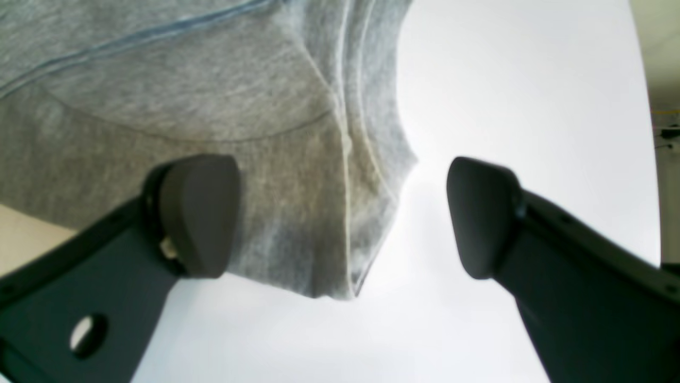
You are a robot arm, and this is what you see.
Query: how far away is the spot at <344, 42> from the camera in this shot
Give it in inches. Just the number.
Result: 5.7
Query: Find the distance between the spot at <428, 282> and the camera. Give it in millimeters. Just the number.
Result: 160
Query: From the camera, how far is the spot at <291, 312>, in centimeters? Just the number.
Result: 14.4
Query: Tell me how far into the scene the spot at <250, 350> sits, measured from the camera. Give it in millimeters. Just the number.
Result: 139
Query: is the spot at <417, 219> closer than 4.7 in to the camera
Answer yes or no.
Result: No.
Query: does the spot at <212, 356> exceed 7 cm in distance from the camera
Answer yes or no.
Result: Yes.
